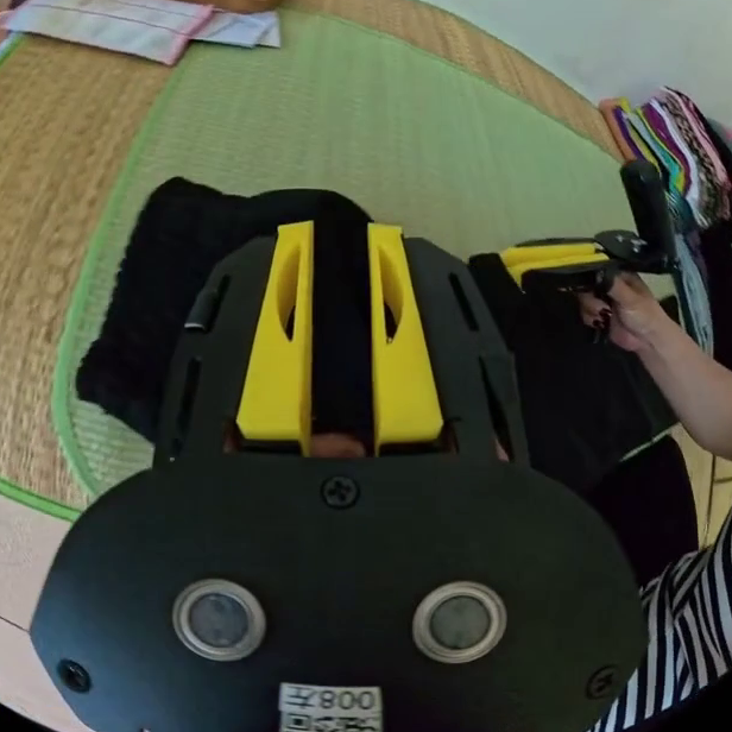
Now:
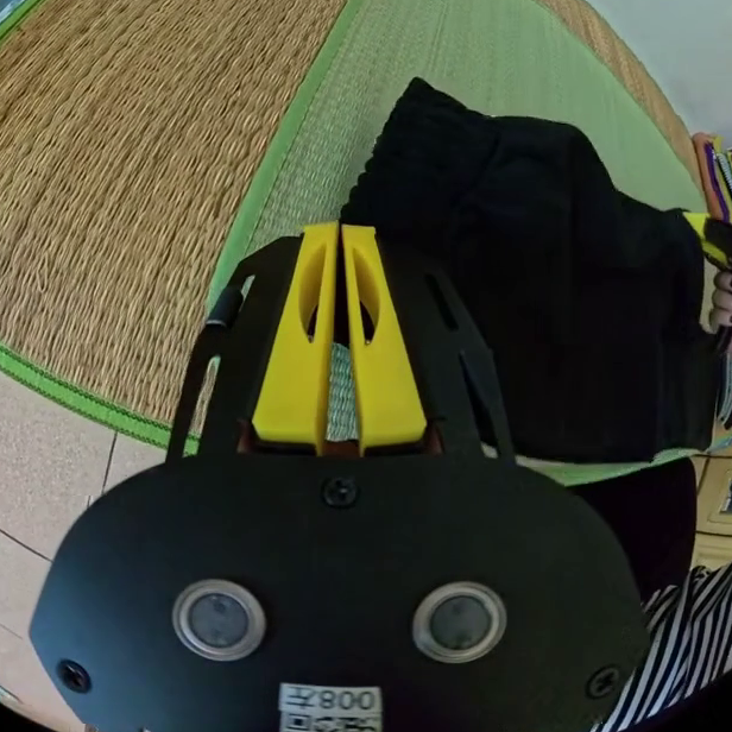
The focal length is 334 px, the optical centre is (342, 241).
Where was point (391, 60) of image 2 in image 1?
[186, 161]
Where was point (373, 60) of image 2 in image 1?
[169, 166]
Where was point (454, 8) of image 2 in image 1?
[266, 78]
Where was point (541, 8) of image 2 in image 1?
[382, 39]
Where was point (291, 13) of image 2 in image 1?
[98, 143]
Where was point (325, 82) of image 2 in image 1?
[123, 204]
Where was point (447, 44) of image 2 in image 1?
[252, 121]
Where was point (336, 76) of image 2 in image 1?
[133, 195]
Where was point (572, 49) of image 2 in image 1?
[420, 69]
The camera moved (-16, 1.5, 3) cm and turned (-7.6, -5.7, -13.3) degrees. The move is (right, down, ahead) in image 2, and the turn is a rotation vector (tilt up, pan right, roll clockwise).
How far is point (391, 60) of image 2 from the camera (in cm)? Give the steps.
Same point in image 1: (186, 161)
Lens distortion: too large to triangulate
Depth ≈ 31.2 cm
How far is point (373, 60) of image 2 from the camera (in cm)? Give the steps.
Same point in image 1: (169, 166)
Lens distortion: too large to triangulate
Depth ≈ 30.3 cm
